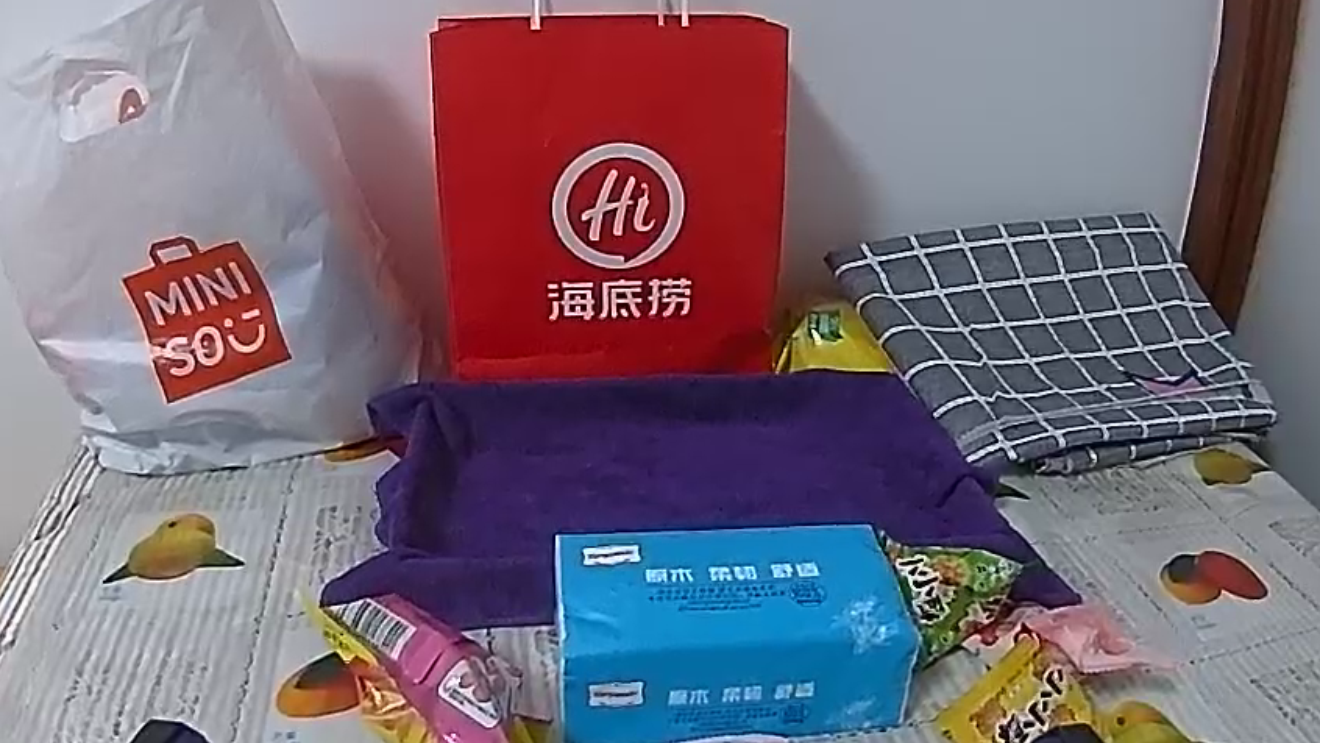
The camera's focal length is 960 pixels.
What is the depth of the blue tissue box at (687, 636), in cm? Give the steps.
Real size ≈ 14.9 cm
Endpoints: (561, 642), (913, 627)
Apparent size = √((913 - 561)² + (642 - 627)²) = 352 px
Depth = focal length · real size / apparent size = 960 · 14.9 / 352 = 40.6 cm
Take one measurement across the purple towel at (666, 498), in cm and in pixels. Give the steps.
Real size ≈ 34.6 cm
Endpoints: (379, 506), (989, 490)
Apparent size = √((989 - 379)² + (506 - 490)²) = 610 px
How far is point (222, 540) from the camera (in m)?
0.535
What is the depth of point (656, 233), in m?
0.605
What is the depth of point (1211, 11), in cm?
66.9
